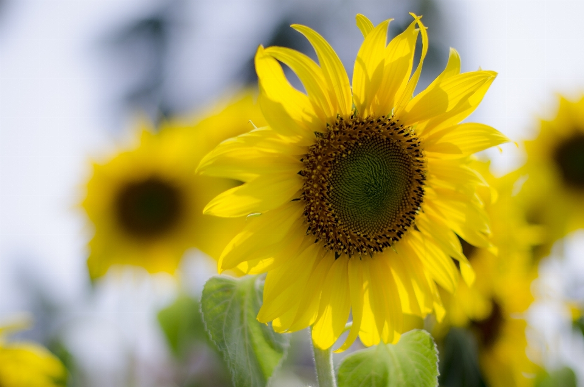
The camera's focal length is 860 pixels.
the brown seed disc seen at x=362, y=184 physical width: 8.0 cm.
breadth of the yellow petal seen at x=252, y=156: 2.3 cm.
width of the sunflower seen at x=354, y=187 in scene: 18.0 cm.
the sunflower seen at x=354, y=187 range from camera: 47.5 cm.
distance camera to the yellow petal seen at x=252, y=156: 43.3 cm.
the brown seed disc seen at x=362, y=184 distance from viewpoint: 47.6 cm.
